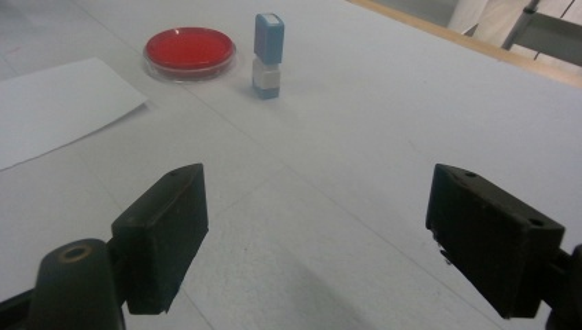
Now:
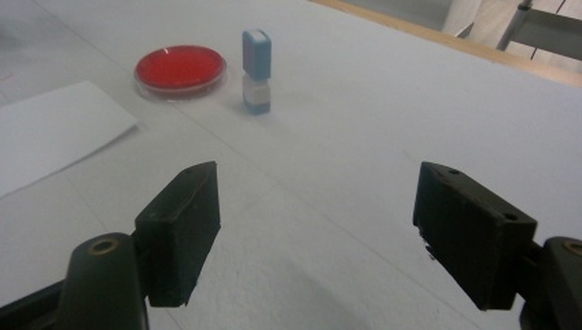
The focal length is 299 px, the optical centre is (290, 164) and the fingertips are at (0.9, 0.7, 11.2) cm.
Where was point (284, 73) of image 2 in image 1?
[295, 59]
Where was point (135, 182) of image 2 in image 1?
[144, 158]
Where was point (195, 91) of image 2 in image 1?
[204, 73]
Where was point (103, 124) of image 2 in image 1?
[112, 101]
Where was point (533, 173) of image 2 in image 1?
[535, 169]
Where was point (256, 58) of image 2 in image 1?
[269, 41]
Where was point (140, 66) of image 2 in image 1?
[150, 45]
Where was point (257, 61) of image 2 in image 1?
[269, 44]
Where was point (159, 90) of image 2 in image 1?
[169, 69]
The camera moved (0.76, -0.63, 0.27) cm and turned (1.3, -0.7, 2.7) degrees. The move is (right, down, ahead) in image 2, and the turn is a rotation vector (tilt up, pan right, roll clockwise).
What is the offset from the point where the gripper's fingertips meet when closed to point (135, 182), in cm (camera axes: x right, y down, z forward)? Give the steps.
In image 1: (144, 158)
Lens distortion: small
Without the rotation = (144, 158) rotated by (-1.3, 0.7, -2.7) degrees = (149, 172)
Parallax in x = 149 - 135 = 14 px
Pixels from centre = 149 - 290 = -141 px
Depth = (focal length · move right - pixels from centre · move ahead) / parallax = (299 · 0.76 - (-141) · 0.27) / 14 = (227.24 - (-38.07)) / 14 = 265.31 / 14 = 19.0 cm
Right of the camera = (x - centre x) · depth / focal length = (135 - 290) · 19.0 / 299 = -9.8 cm
Down from the camera = (y - centre y) · depth / focal length = (182 - 164) · 19.0 / 299 = 1.1 cm
From the fingertips = (right, down, depth) - fingertips = (-9.8, 1.1, 19.0) - (0.9, 0.7, 11.2) = (-10.7, 0.4, 7.8) cm
Between the fingers? no
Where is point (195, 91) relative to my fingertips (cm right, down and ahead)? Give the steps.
In image 1: (204, 73)
Lens distortion: small
Without the rotation = (204, 73) rotated by (-1.3, 0.7, -2.7) degrees = (204, 85)
Parallax in x = 204 - 195 = 9 px, too small to triangulate
Depth by eye ≈ 25.2 cm
Right of the camera = (x - centre x) · depth / focal length = (195 - 290) · 25.2 / 299 = -8.0 cm
Down from the camera = (y - centre y) · depth / focal length = (91 - 164) · 25.2 / 299 = -6.2 cm
From the fingertips = (right, down, depth) - fingertips = (-8.0, -6.2, 25.2) - (0.9, 0.7, 11.2) = (-8.9, -6.9, 14.0) cm
Between the fingers? no
